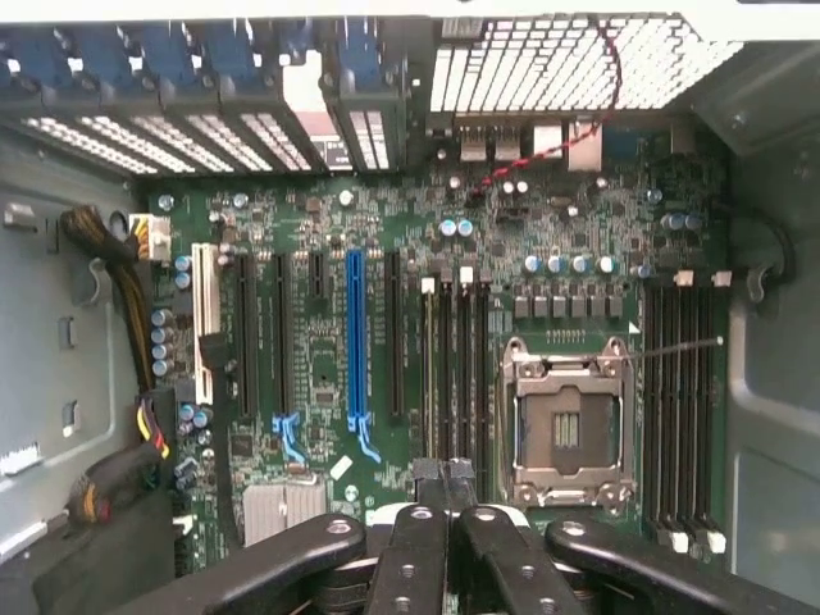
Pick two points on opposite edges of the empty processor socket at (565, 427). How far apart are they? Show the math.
Actual size ≈ 8.4 cm
Edges: (564, 506), (566, 357)
Size in the image = sqrt((566 - 564)^2 + (506 - 357)^2) = 149 px
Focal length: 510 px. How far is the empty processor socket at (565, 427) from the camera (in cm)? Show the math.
Depth = focal length * actual size / size in the image = 510 * 8.4 / 149 = 28.8 cm
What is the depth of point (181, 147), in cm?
22.5
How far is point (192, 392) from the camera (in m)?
0.280
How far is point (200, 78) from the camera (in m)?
0.169
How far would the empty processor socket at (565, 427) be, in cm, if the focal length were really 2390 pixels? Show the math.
Depth = focal length * actual size / size in the image = 2390 * 8.4 / 149 = 134.7 cm
